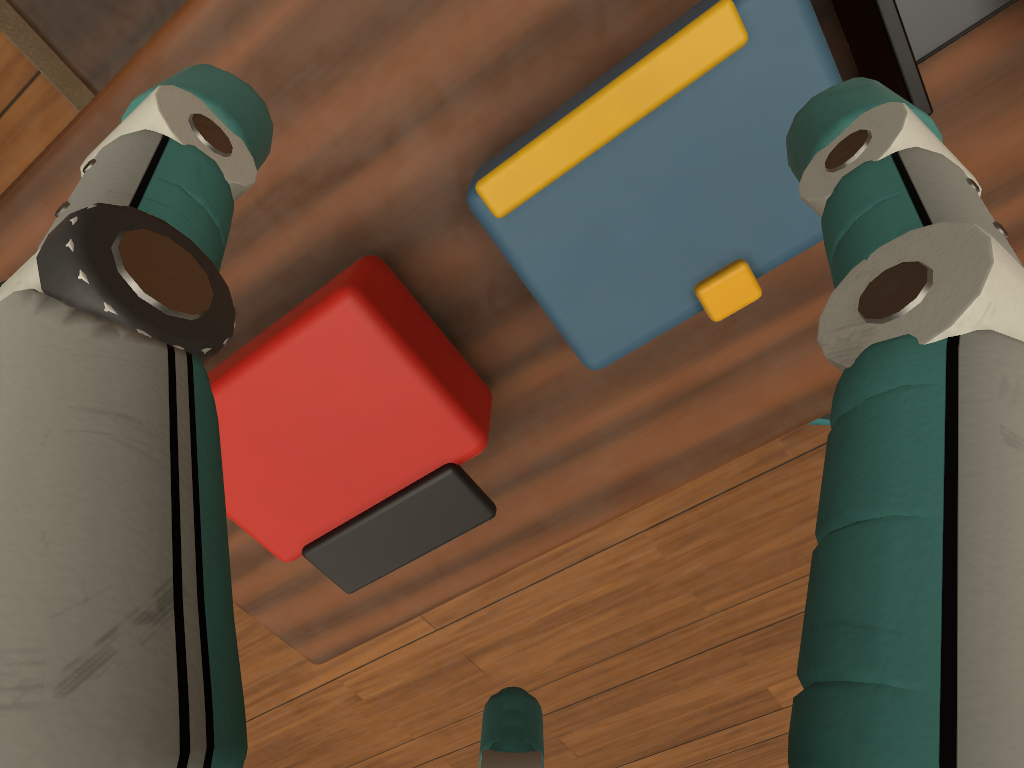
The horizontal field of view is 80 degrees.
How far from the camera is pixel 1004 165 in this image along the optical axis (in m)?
0.354

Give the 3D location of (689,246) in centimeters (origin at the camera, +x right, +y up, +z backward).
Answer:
(9.3, 7.2, -31.6)

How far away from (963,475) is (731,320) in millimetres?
380

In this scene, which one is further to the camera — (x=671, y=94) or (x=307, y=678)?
(x=307, y=678)

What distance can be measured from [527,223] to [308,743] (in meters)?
2.329

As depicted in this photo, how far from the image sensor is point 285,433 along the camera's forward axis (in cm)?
36.1

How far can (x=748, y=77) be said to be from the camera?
27.7cm

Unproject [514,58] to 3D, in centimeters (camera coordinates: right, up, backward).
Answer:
(0.1, 17.9, -33.3)

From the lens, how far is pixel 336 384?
344 millimetres

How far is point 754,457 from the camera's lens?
4.800 feet

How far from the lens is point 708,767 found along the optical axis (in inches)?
83.02

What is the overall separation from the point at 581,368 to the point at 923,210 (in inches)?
14.16

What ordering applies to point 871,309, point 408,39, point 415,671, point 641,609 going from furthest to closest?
1. point 415,671
2. point 641,609
3. point 408,39
4. point 871,309

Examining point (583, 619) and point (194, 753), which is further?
point (583, 619)

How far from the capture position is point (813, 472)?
4.859 ft

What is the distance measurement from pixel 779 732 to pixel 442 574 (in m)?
2.009

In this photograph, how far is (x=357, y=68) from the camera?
337mm

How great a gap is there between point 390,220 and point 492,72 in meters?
0.105

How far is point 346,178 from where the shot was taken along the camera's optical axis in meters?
0.366

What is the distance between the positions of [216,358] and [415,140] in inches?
8.27

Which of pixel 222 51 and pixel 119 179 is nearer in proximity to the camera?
pixel 119 179

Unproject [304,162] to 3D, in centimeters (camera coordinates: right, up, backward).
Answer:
(-12.4, 13.2, -36.2)

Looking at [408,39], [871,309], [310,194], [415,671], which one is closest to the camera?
[871,309]
